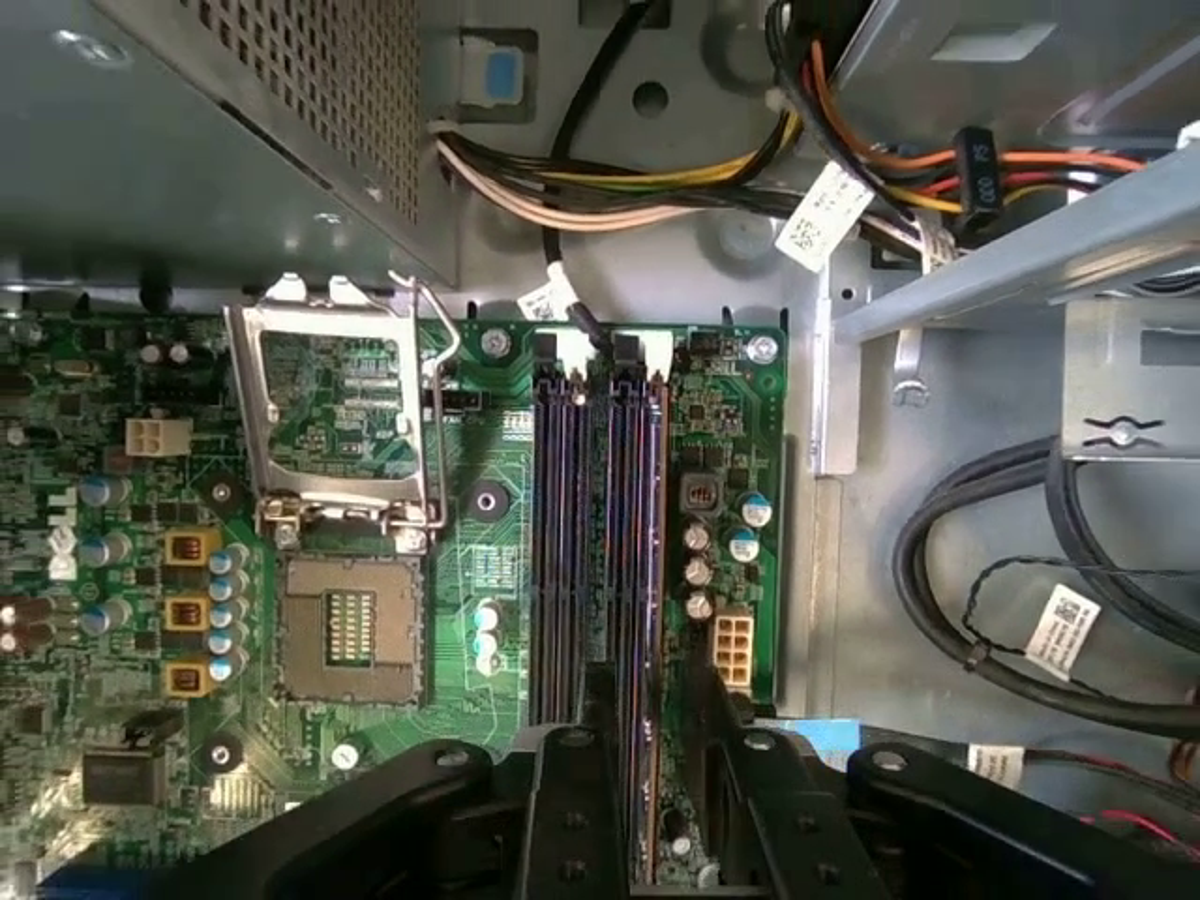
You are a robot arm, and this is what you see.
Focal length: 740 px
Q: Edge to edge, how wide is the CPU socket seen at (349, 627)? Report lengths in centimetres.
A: 3.9cm
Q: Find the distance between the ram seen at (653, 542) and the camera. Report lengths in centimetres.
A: 19.0cm
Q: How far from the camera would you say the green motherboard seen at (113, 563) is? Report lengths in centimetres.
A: 20.9cm
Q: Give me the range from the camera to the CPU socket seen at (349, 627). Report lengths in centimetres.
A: 20.7cm
